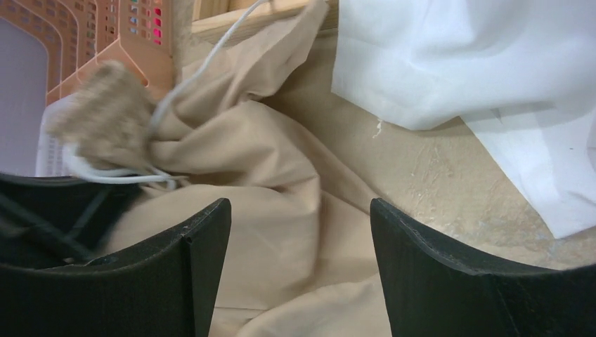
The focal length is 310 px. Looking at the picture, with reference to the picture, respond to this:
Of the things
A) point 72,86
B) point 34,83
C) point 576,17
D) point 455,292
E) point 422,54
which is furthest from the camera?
point 34,83

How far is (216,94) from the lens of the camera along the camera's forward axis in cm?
28.2

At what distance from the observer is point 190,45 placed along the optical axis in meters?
0.50

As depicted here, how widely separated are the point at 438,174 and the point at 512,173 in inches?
2.16

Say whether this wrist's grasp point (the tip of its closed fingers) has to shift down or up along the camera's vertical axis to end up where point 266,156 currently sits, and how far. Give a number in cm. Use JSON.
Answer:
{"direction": "up", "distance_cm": 3.0}

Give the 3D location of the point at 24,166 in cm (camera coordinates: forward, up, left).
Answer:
(62.5, 1.4, 57.8)

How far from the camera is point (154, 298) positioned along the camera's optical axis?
73 millimetres

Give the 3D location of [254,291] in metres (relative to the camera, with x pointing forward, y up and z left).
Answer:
(0.276, -0.107, 0.045)

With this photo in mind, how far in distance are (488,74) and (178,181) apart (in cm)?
25.9

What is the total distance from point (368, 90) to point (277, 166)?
121 mm

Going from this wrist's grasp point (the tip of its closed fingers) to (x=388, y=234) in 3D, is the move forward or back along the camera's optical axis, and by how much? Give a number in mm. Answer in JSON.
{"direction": "back", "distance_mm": 31}

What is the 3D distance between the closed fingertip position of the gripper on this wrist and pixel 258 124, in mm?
131

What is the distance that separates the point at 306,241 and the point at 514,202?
6.76 inches

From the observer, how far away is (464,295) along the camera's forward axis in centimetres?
6.3

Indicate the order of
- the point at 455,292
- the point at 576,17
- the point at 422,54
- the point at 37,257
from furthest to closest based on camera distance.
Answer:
the point at 422,54
the point at 37,257
the point at 576,17
the point at 455,292

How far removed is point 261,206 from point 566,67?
0.23 metres

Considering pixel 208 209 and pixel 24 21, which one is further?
pixel 24 21

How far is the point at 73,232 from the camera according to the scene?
22.0 centimetres

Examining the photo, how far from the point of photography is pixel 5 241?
0.18 metres

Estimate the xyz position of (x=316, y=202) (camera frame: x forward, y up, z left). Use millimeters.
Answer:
(269, -25, -11)

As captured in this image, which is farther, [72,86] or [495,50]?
[72,86]

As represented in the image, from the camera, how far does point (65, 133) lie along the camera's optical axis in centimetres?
21.7

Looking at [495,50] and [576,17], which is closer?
[576,17]

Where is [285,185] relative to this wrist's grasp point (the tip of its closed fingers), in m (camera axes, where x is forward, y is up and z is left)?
(0.121, 0.005, 0.014)

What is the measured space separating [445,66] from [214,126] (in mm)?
199

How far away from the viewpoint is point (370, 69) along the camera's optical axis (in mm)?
298

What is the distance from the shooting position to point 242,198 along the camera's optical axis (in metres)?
0.25
